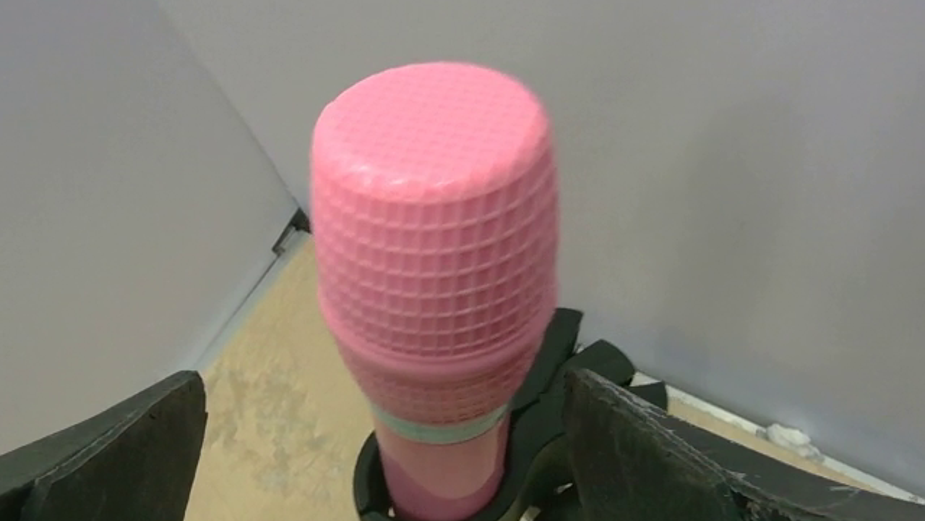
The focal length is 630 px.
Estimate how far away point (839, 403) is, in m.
0.405
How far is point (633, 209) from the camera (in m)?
0.370
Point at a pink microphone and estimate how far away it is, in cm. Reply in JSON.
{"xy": [434, 219], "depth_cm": 8.4}
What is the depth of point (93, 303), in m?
0.574
